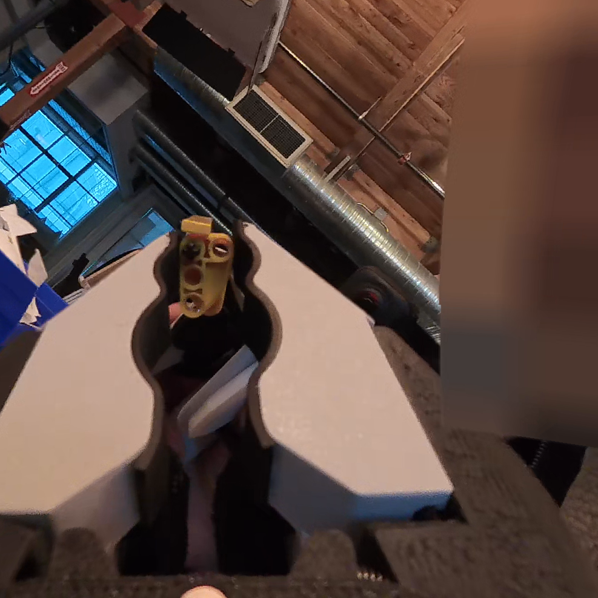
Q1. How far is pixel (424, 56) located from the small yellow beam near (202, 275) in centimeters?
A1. distance from pixel (424, 56) to the small yellow beam near (202, 275) is roughly 313.2 centimetres

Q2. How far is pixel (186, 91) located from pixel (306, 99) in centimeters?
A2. distance from pixel (186, 91) to pixel (306, 99) is roughly 110.3 centimetres

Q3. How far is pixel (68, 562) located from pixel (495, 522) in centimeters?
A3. distance from pixel (68, 562) to pixel (495, 522) is roughly 5.3 centimetres

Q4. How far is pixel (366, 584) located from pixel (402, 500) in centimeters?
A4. distance from pixel (366, 584) to pixel (402, 500) is roughly 1.6 centimetres

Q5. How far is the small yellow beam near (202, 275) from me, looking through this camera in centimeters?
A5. The small yellow beam near (202, 275) has a depth from the camera of 13.5 centimetres.

